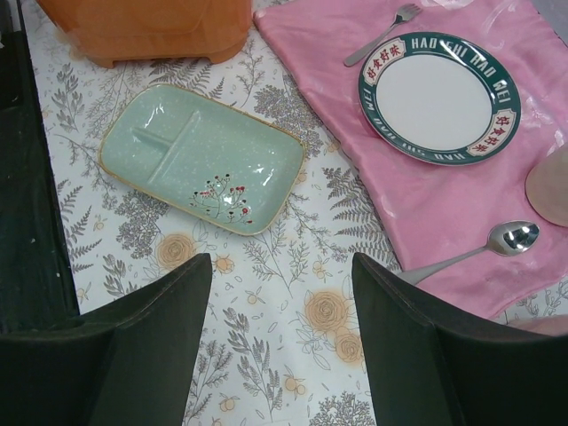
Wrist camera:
From the camera, how far is the tablecloth at column 282, row 266? In centimetres, please. Leave out the unit.
Answer:
37.2
Is pixel column 410, row 274 in excess of 50 centimetres from the lens?
Answer:
No
Between the tablecloth at column 282, row 266 and pixel column 267, row 230, how far is it? In centimetres, please. Leave out the unit.
Answer:
4.4
Depth of pixel column 340, row 375 from the viewer? In centimetres, please. Leave out the unit.
Answer:
33.6
is pixel column 106, row 25 closer than 70 centimetres to the camera
Answer:
Yes
does pixel column 267, row 230 exceed 60 centimetres in distance from the camera
Answer:
No
Taking 70 centimetres as the threshold, is pixel column 379, row 128 beyond it from the camera?
Answer:
No
